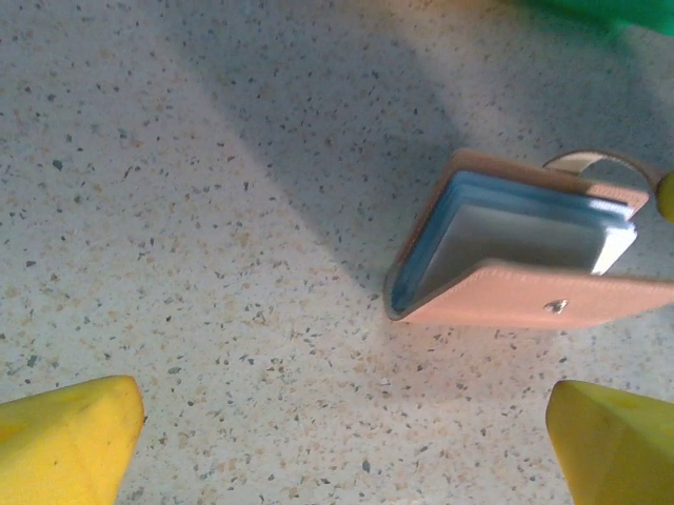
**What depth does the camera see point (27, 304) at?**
14.6 cm

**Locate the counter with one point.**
(191, 210)

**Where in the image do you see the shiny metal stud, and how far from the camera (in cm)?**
(557, 305), 16.0 cm

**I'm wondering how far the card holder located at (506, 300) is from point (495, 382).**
6.8 cm

